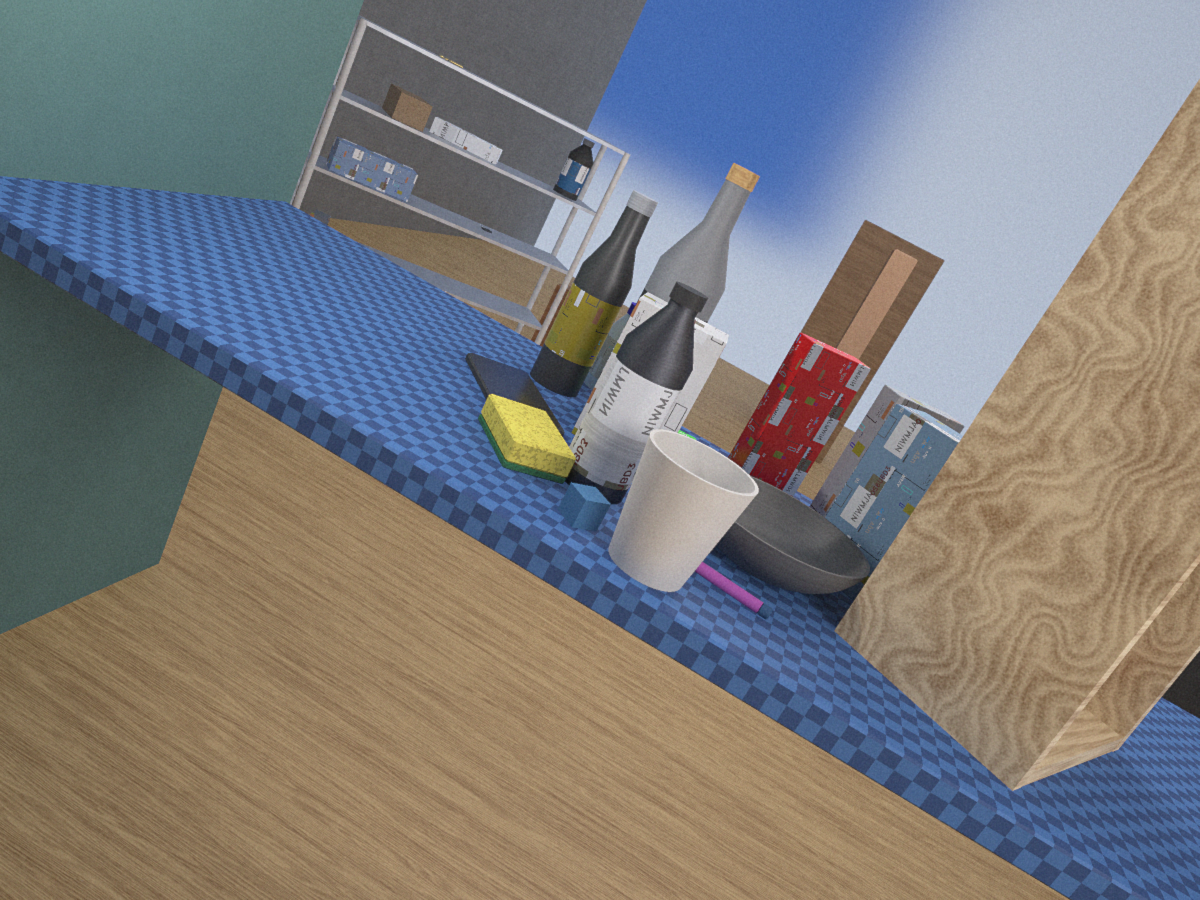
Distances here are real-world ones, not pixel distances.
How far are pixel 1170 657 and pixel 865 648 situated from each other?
28.8 cm

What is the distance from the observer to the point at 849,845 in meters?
1.610

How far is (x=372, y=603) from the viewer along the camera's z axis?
1592 mm

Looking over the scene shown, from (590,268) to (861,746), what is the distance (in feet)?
1.840

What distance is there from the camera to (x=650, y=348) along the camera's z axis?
748 millimetres

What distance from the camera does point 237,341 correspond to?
73.6cm

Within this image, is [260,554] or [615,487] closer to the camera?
[615,487]

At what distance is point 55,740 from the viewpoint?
1061mm

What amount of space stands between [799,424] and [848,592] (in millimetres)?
242

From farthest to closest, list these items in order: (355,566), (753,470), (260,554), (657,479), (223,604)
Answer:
(355,566), (260,554), (223,604), (753,470), (657,479)

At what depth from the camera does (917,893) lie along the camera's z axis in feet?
5.174

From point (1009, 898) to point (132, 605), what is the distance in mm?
1600

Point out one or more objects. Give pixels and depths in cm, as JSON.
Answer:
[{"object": "bowl", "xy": [796, 540], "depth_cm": 88.8}, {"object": "box", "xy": [798, 413], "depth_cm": 104.0}]

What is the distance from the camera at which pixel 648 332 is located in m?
0.754

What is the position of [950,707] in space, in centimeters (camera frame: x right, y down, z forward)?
(26.8, 19.7, 70.1)

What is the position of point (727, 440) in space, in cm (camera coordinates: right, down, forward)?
(52.4, -3.9, 376.3)

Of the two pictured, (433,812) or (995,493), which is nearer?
(995,493)

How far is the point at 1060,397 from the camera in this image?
2.198 feet
